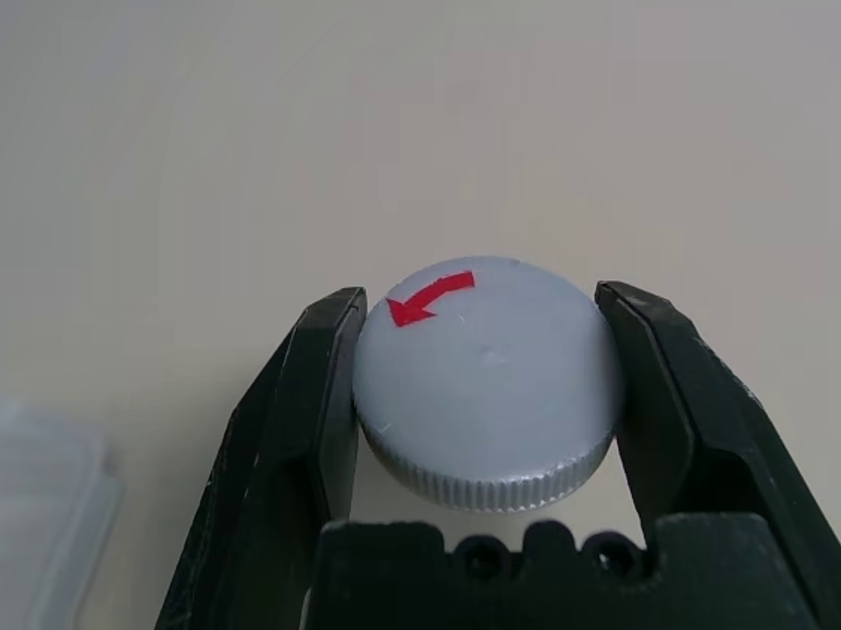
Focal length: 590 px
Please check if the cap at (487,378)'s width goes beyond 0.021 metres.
Yes.
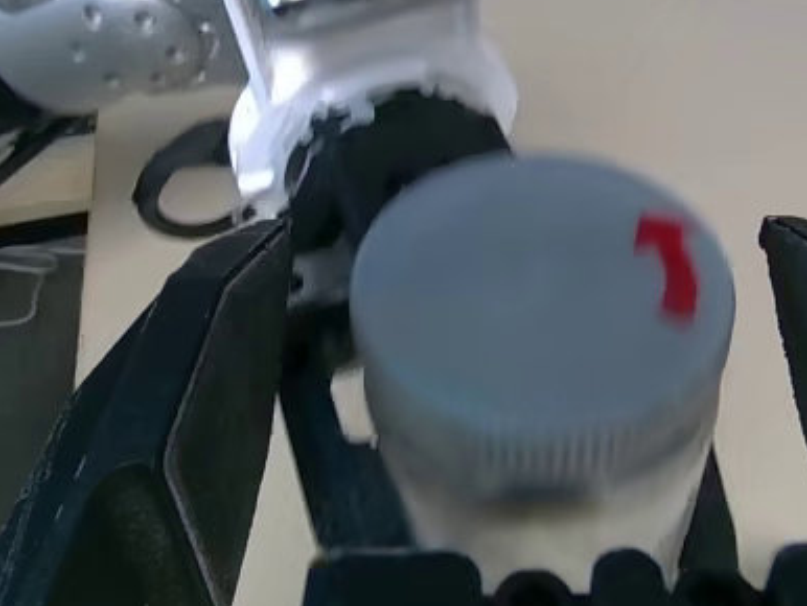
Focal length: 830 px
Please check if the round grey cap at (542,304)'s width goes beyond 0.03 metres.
Yes.
